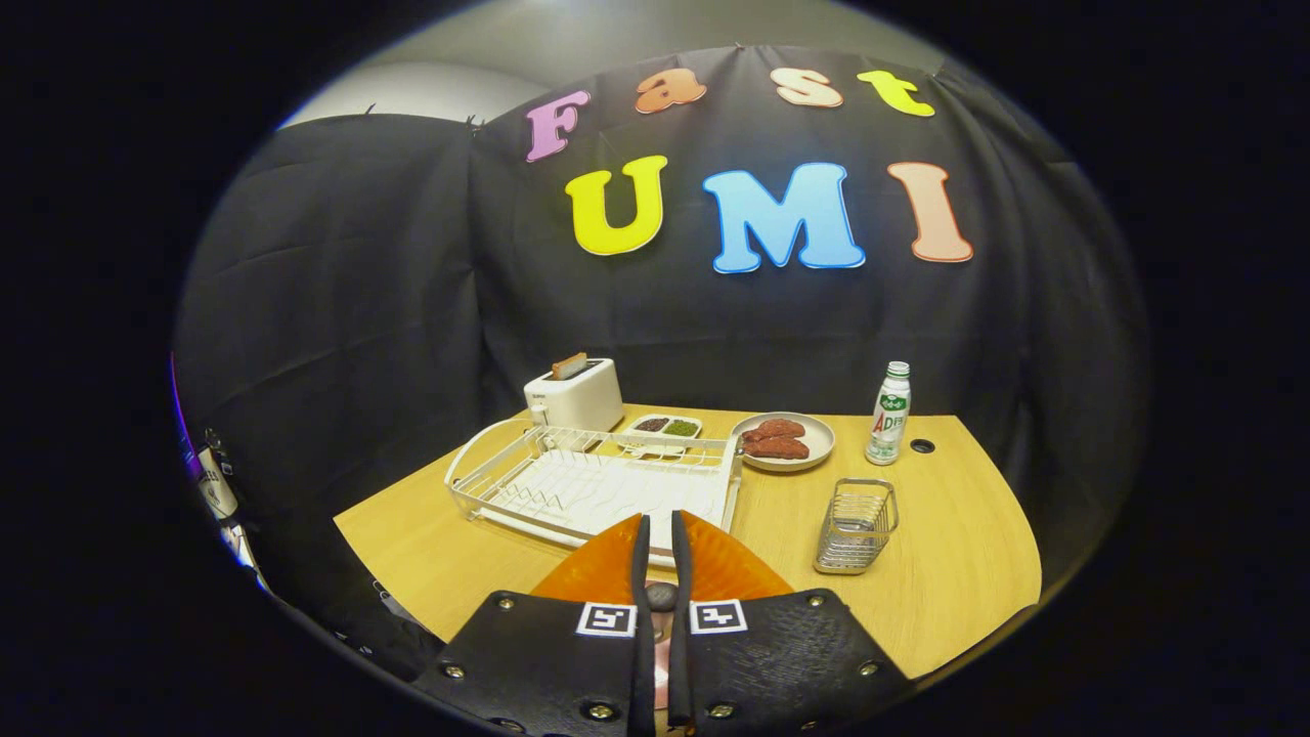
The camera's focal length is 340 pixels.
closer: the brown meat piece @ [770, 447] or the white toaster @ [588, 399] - the brown meat piece
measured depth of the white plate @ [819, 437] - 59.9 centimetres
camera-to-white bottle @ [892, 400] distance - 43.9 centimetres
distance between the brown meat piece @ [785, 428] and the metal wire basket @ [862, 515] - 30.7 centimetres
